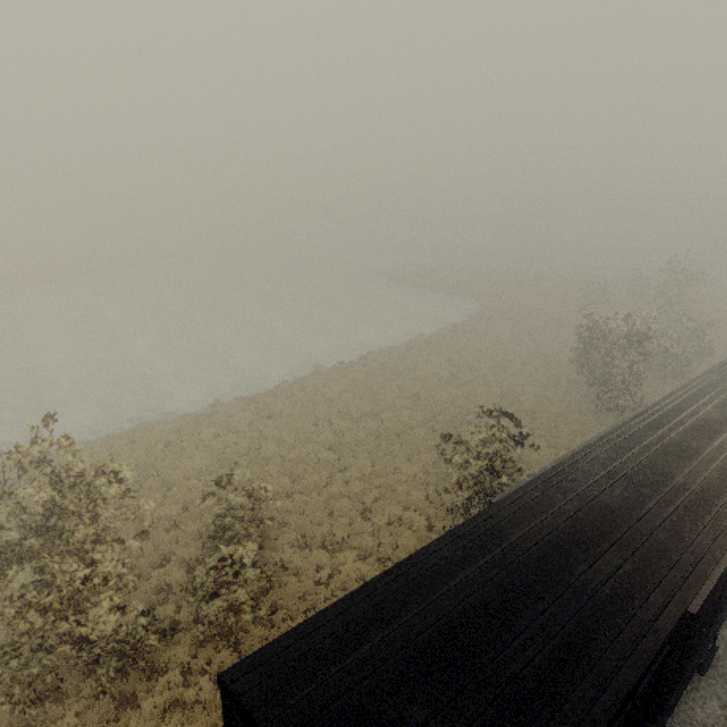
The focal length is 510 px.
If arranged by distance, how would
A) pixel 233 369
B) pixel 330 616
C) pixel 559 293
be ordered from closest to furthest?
pixel 330 616
pixel 233 369
pixel 559 293

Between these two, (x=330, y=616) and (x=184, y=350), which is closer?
(x=330, y=616)

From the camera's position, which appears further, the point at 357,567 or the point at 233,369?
the point at 233,369

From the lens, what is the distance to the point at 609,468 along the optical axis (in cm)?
1022

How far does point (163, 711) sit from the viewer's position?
11.2m

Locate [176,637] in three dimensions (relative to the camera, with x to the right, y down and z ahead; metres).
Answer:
(-4.56, 6.78, 12.65)

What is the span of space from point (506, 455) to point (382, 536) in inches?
219

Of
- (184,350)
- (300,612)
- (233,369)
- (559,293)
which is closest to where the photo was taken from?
(300,612)

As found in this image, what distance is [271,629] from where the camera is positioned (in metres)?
12.6

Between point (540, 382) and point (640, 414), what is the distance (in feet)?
56.0

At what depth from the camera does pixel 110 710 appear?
426 inches

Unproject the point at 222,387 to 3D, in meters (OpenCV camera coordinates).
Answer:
(-7.89, 1.42, 29.58)

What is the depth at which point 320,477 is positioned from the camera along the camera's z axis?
19282 millimetres

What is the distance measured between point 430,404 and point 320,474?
8.51 meters

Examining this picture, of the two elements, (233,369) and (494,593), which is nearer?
(494,593)

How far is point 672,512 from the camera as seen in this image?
880cm
